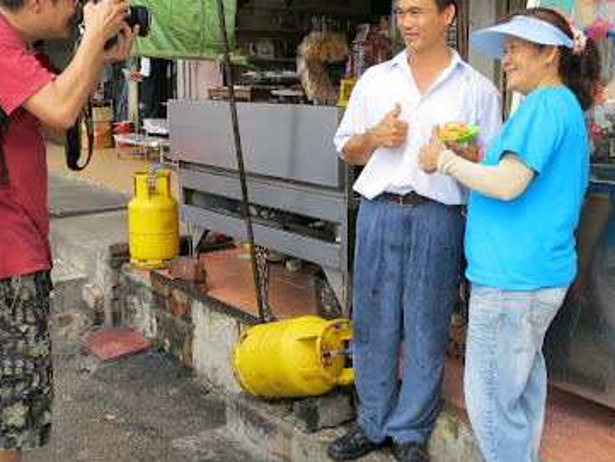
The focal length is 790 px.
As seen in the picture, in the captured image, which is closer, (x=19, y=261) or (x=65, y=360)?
(x=19, y=261)

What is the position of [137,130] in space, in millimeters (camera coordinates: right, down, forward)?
(-2936, -1731, 13395)

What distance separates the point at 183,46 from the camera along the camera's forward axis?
24.3 ft

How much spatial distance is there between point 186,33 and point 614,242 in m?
5.18

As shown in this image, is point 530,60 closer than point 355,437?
Yes

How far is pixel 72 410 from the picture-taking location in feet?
15.9

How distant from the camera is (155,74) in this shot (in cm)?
1220

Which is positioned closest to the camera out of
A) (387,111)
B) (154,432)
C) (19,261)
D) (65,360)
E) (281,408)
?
(19,261)

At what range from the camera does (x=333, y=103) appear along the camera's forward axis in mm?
5212

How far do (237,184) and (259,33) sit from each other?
13.3 ft

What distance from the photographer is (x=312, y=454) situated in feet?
11.7

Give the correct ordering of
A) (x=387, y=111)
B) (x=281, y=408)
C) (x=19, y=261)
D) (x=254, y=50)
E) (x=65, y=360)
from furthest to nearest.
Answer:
1. (x=254, y=50)
2. (x=65, y=360)
3. (x=281, y=408)
4. (x=387, y=111)
5. (x=19, y=261)

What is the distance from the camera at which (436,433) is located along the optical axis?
11.0 ft

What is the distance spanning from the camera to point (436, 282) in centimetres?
312

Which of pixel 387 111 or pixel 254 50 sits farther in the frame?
pixel 254 50

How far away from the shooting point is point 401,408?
3315 mm

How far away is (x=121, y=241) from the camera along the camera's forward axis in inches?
262

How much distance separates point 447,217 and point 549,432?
951mm

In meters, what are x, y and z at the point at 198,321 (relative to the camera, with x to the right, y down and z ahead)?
(-0.73, 0.61, 5.23)

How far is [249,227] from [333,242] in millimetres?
486

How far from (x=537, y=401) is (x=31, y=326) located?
1.75m

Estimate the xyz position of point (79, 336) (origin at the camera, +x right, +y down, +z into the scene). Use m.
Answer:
(-1.82, 0.84, 6.16)

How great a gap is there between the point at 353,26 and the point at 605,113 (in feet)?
19.7
